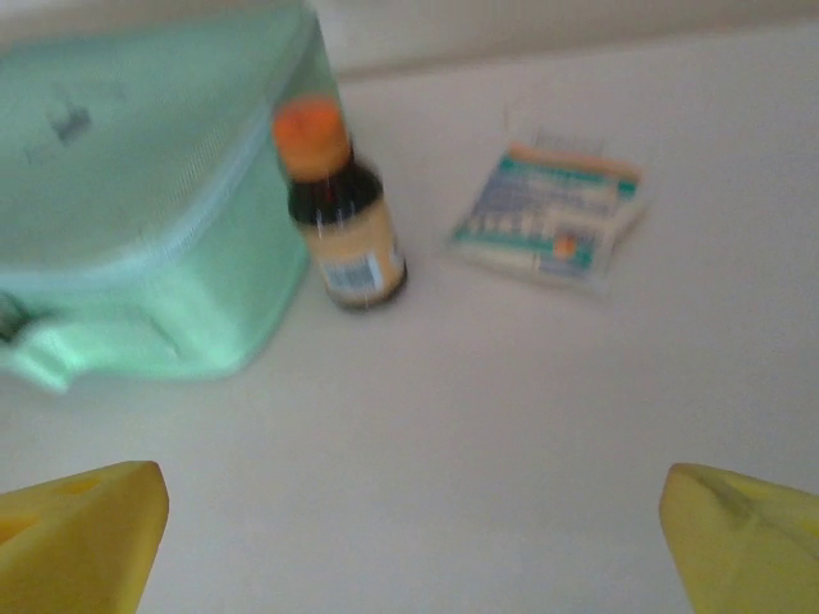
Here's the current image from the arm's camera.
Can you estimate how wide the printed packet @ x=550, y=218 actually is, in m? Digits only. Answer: 0.079
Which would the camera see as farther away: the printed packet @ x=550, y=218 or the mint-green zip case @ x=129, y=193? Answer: printed packet
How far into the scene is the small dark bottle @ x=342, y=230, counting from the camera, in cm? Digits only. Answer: 21.4
